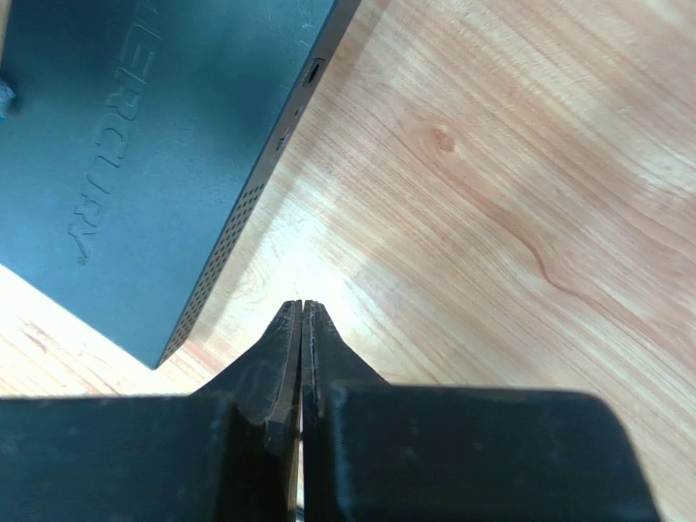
Point column 127, row 244 is at a depth of 16.5 cm.
From the lens, point column 302, row 140 is about 16.5 cm away.
From the viewpoint of this photo, point column 220, row 364 is 20.7 cm away.
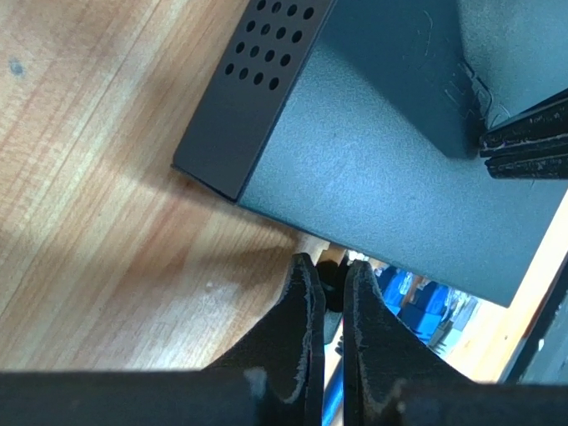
Point column 414, row 81 is at a depth of 12.2 cm.
From the lens, point column 190, row 342 is about 14.2 cm away.
From the viewpoint of this photo, point column 391, row 192 is 13.2 cm away.
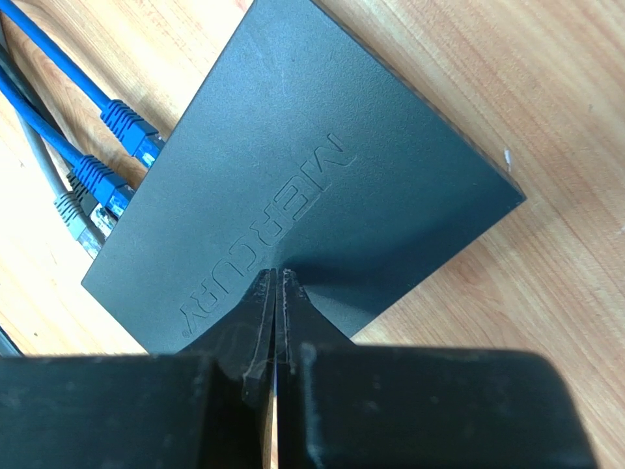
Point column 500, row 94 is at a depth of 13.9 cm.
From the lens, point column 383, row 79 is about 11.5 cm away.
From the viewpoint of this photo, point column 258, row 447 is 6.6 cm away.
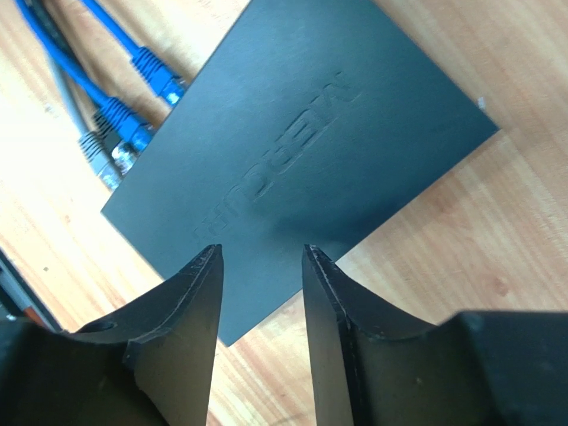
Point column 153, row 156 is at a depth of 17.8 cm.
From the lens, point column 150, row 323 is about 7.7 cm away.
From the viewpoint of this photo, point column 445, row 402 is 3.9 cm away.
